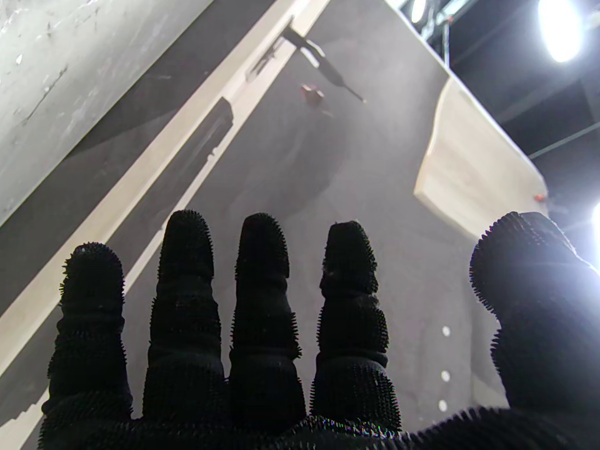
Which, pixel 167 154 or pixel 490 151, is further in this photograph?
pixel 490 151

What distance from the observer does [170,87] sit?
0.57 metres

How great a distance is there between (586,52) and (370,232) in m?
3.90

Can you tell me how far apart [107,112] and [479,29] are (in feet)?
14.69

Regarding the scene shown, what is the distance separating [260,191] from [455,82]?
0.93 m

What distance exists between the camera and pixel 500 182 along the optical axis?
1150 millimetres

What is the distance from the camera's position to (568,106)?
3407 mm

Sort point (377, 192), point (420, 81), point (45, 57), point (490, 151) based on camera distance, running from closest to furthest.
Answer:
point (45, 57)
point (377, 192)
point (420, 81)
point (490, 151)

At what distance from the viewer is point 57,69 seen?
0.991 feet

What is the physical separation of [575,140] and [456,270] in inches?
133.26

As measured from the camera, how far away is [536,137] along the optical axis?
355.7 cm

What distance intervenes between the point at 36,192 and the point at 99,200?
0.07 meters

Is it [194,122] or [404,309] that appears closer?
[194,122]

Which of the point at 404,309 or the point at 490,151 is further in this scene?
the point at 490,151

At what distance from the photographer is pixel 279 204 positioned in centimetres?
62.7

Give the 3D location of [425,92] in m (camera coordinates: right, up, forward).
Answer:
(0.366, 0.394, 1.066)

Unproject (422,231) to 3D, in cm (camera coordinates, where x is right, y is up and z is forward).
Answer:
(28.2, -1.6, 83.4)

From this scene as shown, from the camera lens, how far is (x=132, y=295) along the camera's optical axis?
1.428 ft

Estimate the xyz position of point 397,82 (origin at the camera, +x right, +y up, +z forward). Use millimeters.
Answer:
(266, 398, 994)

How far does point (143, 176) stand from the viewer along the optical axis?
0.50 metres

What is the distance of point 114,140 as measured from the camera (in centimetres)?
48.6

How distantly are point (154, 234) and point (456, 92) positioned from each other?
3.604 feet

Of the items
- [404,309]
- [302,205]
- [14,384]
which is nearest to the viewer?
[14,384]
